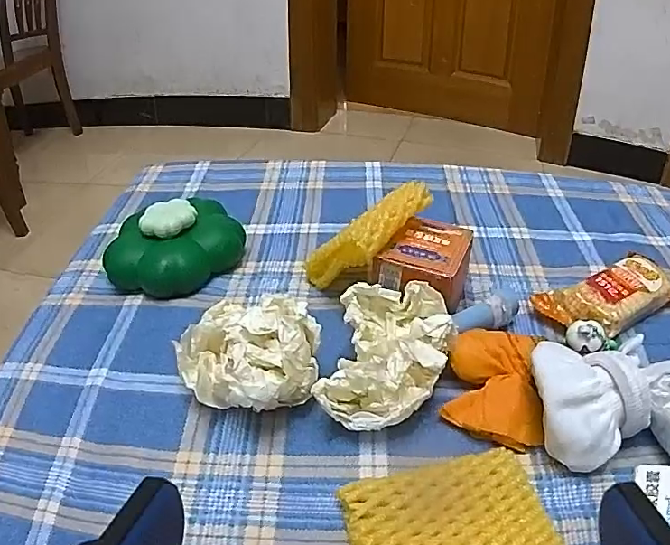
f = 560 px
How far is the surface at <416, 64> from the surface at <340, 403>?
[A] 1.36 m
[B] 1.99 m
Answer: B
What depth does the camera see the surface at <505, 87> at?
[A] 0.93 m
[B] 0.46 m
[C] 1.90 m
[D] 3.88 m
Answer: C
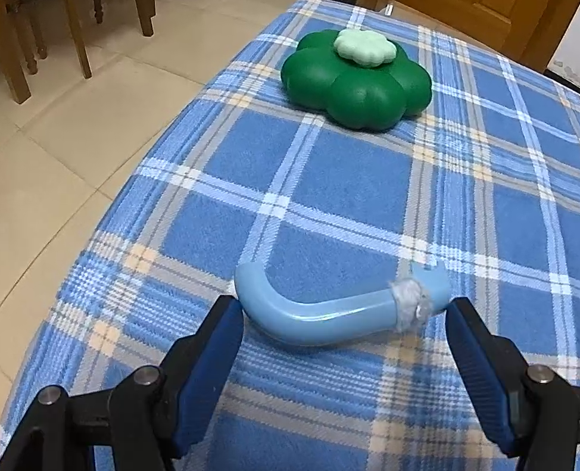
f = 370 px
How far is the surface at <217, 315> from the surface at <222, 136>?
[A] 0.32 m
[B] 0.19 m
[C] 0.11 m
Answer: C
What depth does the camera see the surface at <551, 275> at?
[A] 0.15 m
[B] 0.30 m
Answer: A
